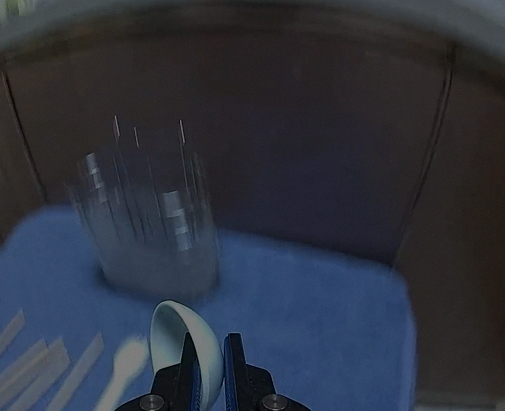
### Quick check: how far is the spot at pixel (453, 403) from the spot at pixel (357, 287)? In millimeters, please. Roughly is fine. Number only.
642

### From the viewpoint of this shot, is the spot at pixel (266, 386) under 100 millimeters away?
Yes

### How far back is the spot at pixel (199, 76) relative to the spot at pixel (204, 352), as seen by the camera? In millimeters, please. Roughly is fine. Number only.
202

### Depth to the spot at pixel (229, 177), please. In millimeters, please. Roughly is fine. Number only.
371

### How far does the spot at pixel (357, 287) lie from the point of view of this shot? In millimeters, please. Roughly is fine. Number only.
350

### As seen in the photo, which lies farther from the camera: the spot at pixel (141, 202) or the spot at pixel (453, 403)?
spot at pixel (453, 403)

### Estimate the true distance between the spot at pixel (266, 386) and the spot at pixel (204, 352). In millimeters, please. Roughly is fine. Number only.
30

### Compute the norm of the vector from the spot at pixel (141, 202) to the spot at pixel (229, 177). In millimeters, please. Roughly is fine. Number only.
112

